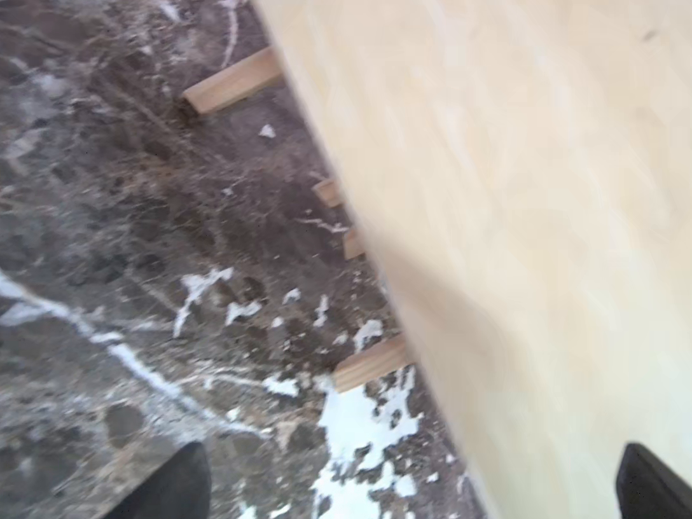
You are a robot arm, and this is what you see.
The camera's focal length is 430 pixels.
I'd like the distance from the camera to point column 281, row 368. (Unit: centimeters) 26.8 centimeters
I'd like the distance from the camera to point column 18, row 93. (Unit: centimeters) 20.6 centimeters
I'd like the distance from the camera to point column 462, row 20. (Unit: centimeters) 12.3 centimeters
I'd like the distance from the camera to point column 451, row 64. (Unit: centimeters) 12.4 centimeters
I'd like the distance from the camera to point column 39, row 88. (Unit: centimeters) 21.1 centimeters
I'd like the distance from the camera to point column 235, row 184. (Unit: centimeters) 26.6 centimeters
